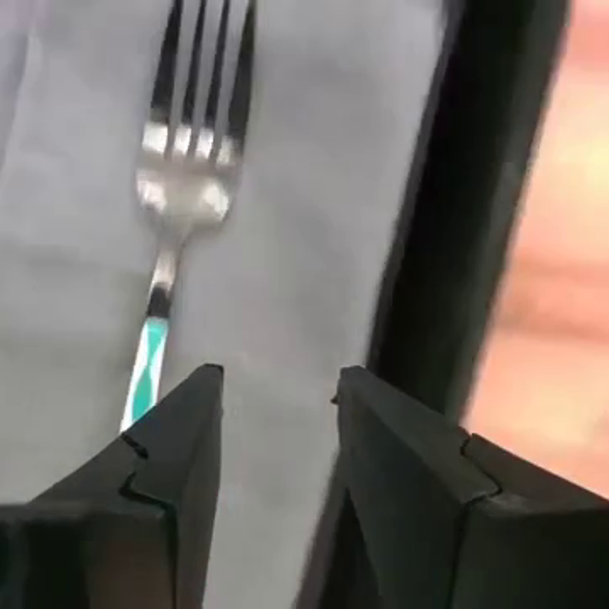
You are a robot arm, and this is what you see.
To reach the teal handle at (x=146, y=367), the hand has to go left.
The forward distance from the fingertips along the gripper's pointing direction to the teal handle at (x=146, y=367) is 0.05 metres.
